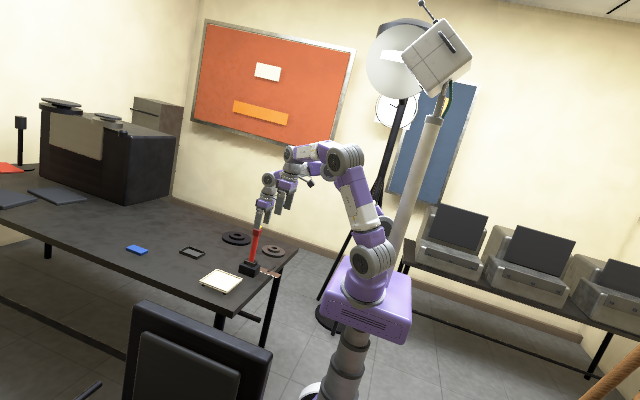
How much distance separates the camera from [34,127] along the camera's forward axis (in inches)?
104.87

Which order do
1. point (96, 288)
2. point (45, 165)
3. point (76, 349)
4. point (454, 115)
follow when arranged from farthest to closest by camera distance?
point (454, 115) → point (96, 288) → point (45, 165) → point (76, 349)

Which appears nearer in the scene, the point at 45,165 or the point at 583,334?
the point at 45,165

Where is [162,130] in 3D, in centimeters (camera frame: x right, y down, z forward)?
(-170.0, -75.0, 354.7)

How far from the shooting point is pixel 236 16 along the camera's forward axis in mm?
3903

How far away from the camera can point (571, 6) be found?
9.748 ft

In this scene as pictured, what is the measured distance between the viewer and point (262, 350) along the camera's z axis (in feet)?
3.360

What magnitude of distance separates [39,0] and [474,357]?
4.439 meters

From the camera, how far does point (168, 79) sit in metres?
3.888

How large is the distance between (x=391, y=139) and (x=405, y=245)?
39.56 inches

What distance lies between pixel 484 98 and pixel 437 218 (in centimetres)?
160.0

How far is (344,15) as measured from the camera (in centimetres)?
359.1

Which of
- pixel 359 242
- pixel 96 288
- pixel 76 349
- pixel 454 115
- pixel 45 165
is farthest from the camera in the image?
pixel 454 115

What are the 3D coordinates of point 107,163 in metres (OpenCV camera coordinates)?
(-1.324, -0.227, 2.048)

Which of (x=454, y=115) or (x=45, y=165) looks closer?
(x=45, y=165)

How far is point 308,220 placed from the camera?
13.523ft

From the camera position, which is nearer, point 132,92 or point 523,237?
point 523,237

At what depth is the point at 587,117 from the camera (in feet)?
10.447

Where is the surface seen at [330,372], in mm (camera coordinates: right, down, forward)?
(42, 692, 1318)

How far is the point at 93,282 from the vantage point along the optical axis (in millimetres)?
2531

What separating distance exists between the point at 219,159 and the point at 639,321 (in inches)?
168.17

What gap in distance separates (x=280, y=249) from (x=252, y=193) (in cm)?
236.5

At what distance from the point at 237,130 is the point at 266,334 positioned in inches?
101.26
